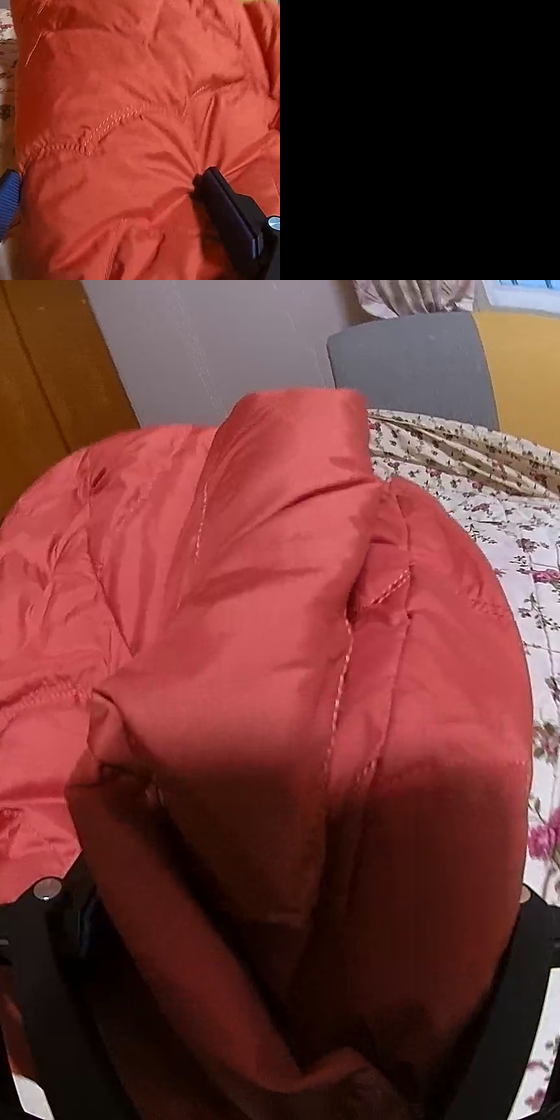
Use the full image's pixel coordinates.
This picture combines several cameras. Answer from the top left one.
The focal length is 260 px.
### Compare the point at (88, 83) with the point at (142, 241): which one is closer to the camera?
The point at (142, 241)

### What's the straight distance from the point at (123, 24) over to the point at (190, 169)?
About 8.2 cm

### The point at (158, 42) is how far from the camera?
About 13.1 cm

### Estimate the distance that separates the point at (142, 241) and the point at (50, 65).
About 8.9 cm

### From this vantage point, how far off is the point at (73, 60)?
About 11.3 cm

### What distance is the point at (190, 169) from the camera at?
About 11.3 cm

